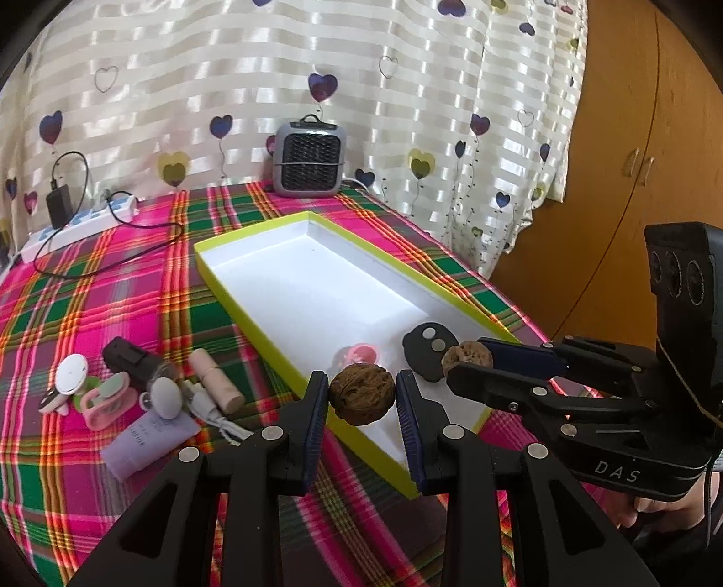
the black clip @ (130, 362) distance from lens	0.140 m
measured depth of the lilac tube @ (148, 442)	0.109 m
nearest pick (the dark brown walnut @ (361, 394), the grey heater @ (311, 159))	the dark brown walnut
est. distance the black clip @ (130, 362) to the surface at (266, 199)	0.363 m
the surface at (244, 462) distance from viewpoint	0.061 m
lens-to-pink stick @ (214, 380) distance	0.156 m
